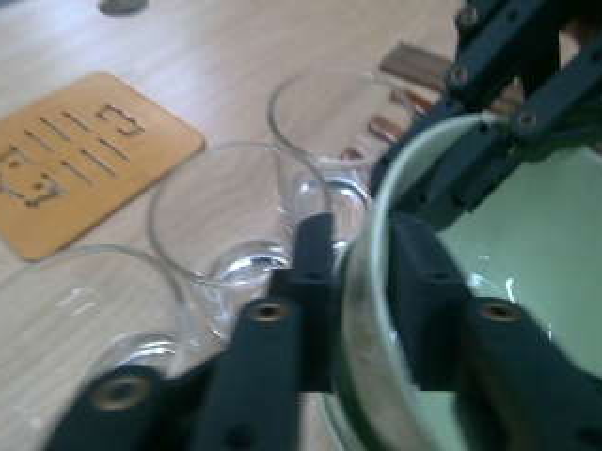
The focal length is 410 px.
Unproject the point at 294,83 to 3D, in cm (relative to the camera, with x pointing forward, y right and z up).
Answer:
(35.1, -0.5, 12.2)

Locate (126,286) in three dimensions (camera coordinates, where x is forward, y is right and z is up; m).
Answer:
(0.239, -0.100, -0.035)

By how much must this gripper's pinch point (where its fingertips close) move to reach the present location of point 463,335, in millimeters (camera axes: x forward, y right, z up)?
(-45, 13, -11)

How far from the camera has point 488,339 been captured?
0.199ft

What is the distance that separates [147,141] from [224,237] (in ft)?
0.35

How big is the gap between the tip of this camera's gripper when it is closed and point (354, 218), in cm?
14.5

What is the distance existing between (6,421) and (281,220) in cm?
17.0

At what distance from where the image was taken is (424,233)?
0.09 meters

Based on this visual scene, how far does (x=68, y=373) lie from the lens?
211 mm

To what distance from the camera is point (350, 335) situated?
0.09 meters

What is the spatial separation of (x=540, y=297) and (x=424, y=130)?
0.289 ft

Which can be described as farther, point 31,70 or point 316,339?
point 31,70

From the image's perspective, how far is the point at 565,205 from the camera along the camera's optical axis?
0.14 meters

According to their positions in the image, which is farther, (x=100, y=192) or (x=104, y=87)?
(x=104, y=87)

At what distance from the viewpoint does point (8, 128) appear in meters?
0.32

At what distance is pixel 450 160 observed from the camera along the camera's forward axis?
11.2 cm

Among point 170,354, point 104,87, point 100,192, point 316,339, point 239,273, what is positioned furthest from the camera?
point 104,87

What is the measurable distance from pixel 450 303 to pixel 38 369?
22.1cm

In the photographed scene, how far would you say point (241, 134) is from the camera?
0.31 metres

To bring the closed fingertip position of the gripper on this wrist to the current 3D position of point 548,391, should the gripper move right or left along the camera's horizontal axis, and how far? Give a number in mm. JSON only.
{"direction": "right", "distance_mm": 17}

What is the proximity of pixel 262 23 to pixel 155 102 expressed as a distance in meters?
0.15

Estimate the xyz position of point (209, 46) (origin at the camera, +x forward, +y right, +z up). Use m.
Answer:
(0.385, -0.085, 0.168)

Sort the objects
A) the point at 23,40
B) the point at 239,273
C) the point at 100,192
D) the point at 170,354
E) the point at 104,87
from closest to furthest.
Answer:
the point at 170,354 < the point at 239,273 < the point at 100,192 < the point at 104,87 < the point at 23,40

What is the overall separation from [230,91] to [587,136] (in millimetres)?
287

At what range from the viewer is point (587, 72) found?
108 mm

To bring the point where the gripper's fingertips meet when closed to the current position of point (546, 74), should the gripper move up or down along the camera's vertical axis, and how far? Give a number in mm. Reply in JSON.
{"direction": "up", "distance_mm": 62}

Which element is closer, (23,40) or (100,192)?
(100,192)
